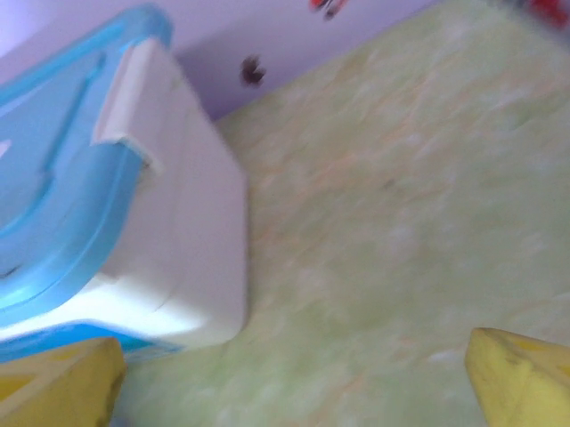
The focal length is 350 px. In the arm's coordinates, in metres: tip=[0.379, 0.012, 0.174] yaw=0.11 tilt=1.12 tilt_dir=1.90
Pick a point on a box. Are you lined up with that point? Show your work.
Box: pixel (178, 241)
Spot straight below the gripper: (402, 415)
Error right in the image ≈ -0.098 m
Error up in the image ≈ 0.088 m
Image right, in the arm's axes = (cos(yaw), sin(yaw)) = (cos(0.11), sin(0.11)) = (0.994, 0.110)
Image up, in the arm's axes = (-sin(yaw), cos(yaw)) = (-0.110, 0.994)
Move = error right × image right + error up × image up = -0.098 × (0.994, 0.110) + 0.088 × (-0.110, 0.994) = (-0.107, 0.077) m
Target = tip + move = (0.379, 0.012) + (-0.107, 0.077) = (0.272, 0.089) m
Distance to move = √((-0.107)² + 0.077²) = 0.132 m
Lined up (within 0.02 m)? 0.132 ≥ 0.02, so no
